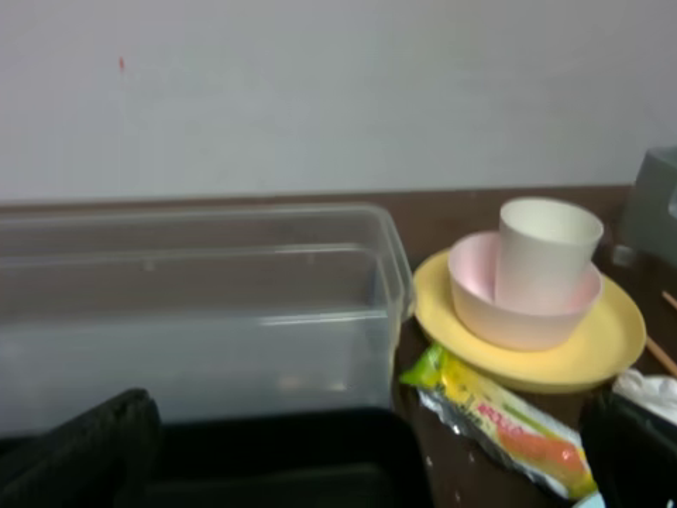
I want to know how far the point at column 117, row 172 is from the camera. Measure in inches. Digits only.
23.5
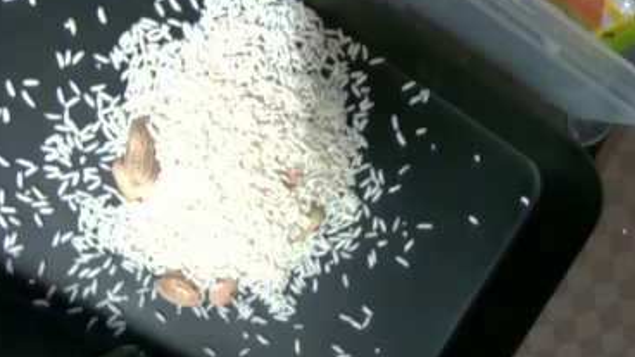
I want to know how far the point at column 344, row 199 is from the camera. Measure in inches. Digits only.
9.9
